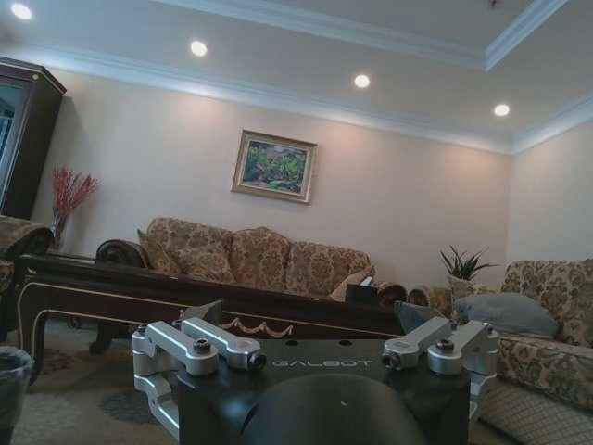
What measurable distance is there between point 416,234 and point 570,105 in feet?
5.58

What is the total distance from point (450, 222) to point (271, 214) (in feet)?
5.94

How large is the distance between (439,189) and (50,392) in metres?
3.50

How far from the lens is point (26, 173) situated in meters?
3.05

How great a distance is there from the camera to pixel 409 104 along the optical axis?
138.63 inches

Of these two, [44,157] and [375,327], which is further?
[44,157]

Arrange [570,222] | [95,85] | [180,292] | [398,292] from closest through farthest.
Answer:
[180,292]
[398,292]
[570,222]
[95,85]

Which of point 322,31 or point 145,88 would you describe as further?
point 145,88

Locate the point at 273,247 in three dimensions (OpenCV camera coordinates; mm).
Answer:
(-155, 195, 3152)

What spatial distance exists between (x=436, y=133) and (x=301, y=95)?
1.46 meters

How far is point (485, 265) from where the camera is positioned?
3.29 m

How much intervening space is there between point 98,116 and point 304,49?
2030 millimetres

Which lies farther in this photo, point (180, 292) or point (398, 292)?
point (398, 292)

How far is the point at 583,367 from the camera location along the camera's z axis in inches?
46.84

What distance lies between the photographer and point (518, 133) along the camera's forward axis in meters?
3.73

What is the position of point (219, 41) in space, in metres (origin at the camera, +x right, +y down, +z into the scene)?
(-0.605, -1.539, 3.001)

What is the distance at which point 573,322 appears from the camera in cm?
186.7

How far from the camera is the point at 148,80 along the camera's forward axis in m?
3.52

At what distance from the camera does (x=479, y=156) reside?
3789 millimetres

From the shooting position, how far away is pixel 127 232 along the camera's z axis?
10.782 feet

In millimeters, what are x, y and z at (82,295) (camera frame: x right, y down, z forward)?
(-771, 258, 1329)

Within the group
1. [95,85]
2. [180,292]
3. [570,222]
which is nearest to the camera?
[180,292]

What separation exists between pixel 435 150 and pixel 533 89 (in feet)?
3.23
